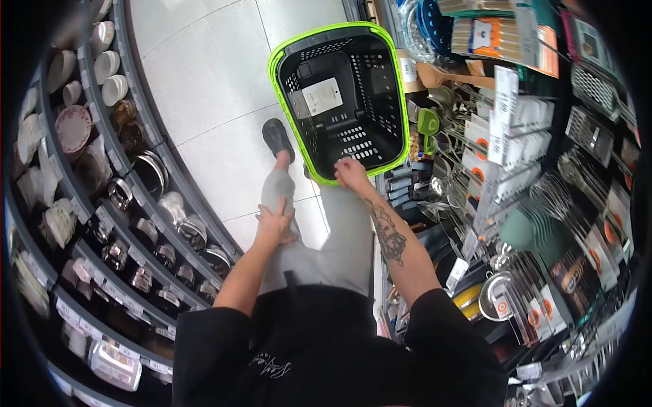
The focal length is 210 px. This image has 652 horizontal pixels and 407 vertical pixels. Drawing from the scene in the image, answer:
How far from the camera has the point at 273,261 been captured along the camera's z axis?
52.7 cm

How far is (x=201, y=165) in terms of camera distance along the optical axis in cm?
104.5

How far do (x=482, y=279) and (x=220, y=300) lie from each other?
98.0cm

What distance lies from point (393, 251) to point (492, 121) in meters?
0.315

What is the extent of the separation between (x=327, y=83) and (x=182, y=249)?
1.089 metres

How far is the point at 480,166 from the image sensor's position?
0.471 metres

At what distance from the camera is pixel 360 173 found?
21.62 inches

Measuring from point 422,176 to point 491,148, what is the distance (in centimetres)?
82.0

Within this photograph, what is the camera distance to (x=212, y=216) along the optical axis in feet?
3.845

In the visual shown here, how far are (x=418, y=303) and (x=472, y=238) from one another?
0.929ft

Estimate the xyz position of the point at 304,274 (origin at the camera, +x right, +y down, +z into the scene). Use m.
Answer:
(-0.060, 0.181, 0.539)

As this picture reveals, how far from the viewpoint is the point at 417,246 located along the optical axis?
0.362 metres

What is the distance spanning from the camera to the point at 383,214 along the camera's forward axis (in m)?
0.441

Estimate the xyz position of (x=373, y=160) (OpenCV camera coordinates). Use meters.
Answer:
(0.178, -0.181, 0.784)

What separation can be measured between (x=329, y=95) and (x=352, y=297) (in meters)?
0.835

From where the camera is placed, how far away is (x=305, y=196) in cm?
128.2

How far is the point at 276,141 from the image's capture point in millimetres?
968

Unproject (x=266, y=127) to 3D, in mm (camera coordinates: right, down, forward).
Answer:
(-296, -390, 953)
